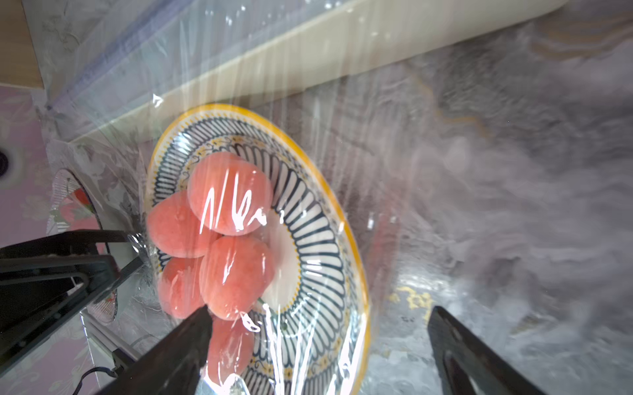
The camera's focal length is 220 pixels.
**Question:** If the hand keeps moving straight where it points, how far until the fingertips are level with the plastic wrap at column 456, row 198? Roughly is fine.
**Answer:** 3 centimeters

**Question:** how much do we shift the wrist sideways to center the fingers on the plastic wrap at column 456, row 198
Roughly is fine.
**Answer:** 7 centimeters right

**Question:** vertical offset, wrist-cam image, gripper line to the plastic wrap at column 456, row 198
Roughly is fine.
**Answer:** 4 centimeters up

